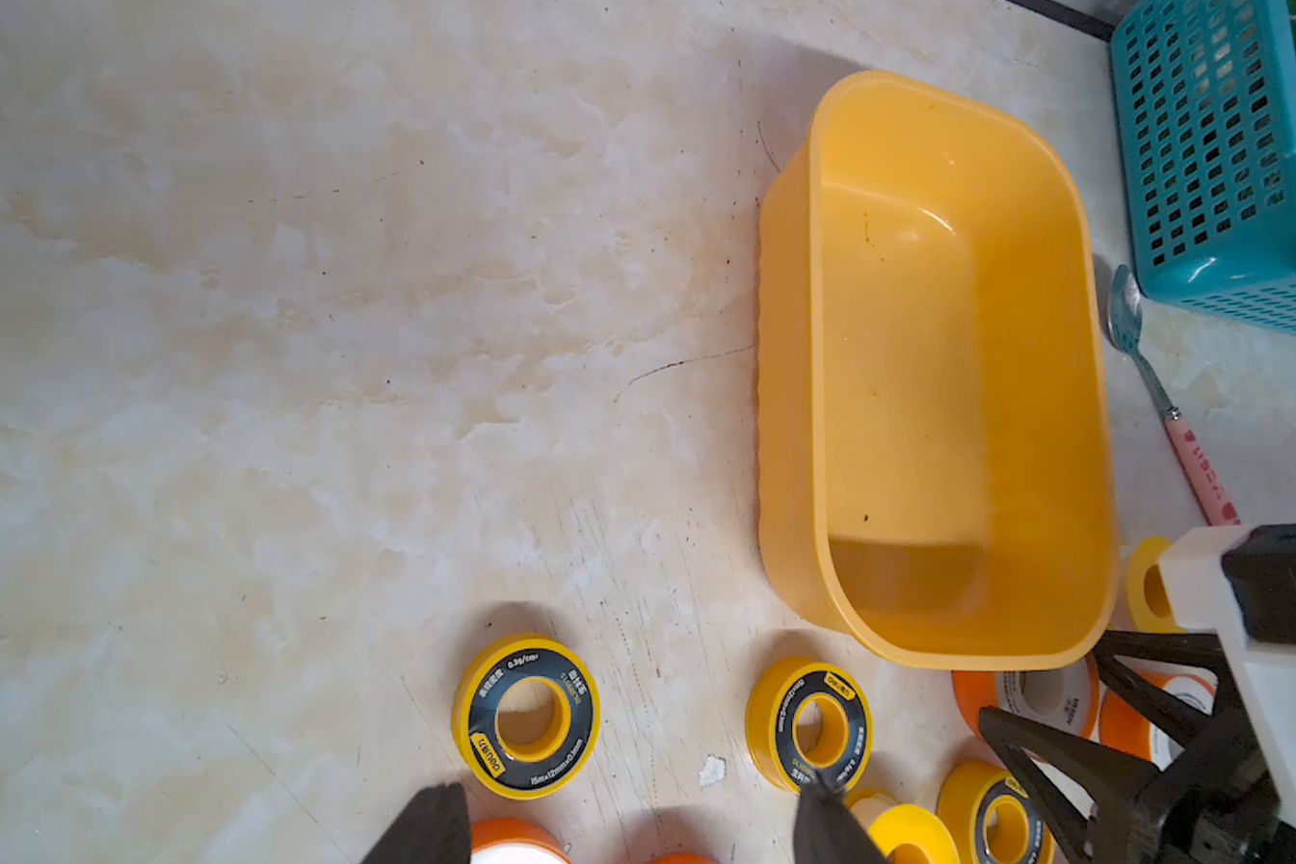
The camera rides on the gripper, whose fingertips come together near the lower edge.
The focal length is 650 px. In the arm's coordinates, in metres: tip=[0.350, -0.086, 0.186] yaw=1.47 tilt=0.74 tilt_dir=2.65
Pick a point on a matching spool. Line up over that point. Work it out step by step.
Matching spool: at (991, 818)
Going straight down, the gripper lands at: (479, 700)
Gap right in the picture ≈ 0.248 m
Gap up in the picture ≈ -0.062 m
Picture right, in the arm's axes = (cos(yaw), sin(yaw)) = (cos(1.47), sin(1.47)) = (0.101, 0.995)
Picture up, in the arm's axes = (-sin(yaw), cos(yaw)) = (-0.995, 0.101)
Move = gap right · picture right + gap up · picture up = 0.248 · (0.101, 0.995) + (-0.062) · (-0.995, 0.101) = (0.087, 0.240) m
New position = tip + move = (0.350, -0.086) + (0.087, 0.240) = (0.437, 0.154) m
Length of the move = √(0.087² + 0.240²) = 0.255 m
Lined up to begin with (within 0.02 m)? 0.255 ≥ 0.02, so no
